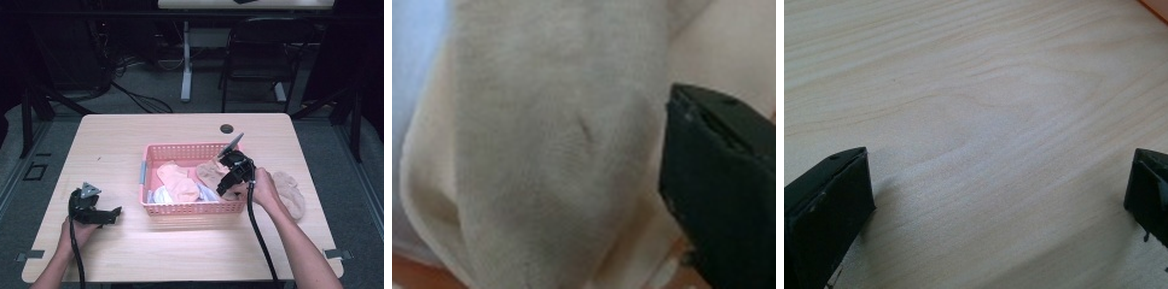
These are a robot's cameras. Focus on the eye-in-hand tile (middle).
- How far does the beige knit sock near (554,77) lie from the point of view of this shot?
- ~130 mm
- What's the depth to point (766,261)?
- ~74 mm
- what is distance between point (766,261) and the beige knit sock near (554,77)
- ~68 mm
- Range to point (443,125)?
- ~134 mm
